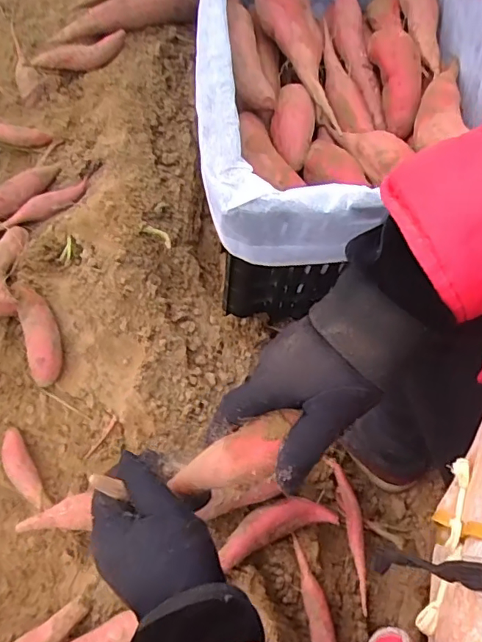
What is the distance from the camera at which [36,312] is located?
2.007ft

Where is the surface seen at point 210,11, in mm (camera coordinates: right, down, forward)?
(-33, -331, 544)

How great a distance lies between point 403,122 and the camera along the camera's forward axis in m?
0.617

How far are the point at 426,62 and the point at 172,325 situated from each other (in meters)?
0.462

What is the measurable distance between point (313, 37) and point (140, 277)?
370 mm

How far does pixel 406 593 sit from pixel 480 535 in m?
0.445

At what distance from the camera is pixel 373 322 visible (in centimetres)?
27.7

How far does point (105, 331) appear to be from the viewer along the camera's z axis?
24.43 inches

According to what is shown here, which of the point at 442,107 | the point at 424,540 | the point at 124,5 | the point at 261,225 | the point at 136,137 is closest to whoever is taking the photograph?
the point at 261,225

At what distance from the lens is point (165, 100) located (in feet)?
2.526

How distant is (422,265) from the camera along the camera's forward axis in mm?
271

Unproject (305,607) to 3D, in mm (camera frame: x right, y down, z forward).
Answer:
(69, 308, 546)

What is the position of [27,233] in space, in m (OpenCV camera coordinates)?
(-0.281, -0.115, 0.669)

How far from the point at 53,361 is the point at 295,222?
1.115 feet

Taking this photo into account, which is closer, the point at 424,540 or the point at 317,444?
the point at 317,444

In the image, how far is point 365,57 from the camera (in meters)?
0.660

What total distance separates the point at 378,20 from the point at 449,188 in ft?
1.733

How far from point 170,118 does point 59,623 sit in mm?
661

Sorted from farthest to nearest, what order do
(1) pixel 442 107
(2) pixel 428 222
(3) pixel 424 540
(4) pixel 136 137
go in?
(4) pixel 136 137
(3) pixel 424 540
(1) pixel 442 107
(2) pixel 428 222

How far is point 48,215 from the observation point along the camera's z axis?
2.220 feet

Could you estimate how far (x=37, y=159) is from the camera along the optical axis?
75.3cm

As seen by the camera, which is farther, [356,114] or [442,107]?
[356,114]

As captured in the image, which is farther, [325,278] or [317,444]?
[325,278]
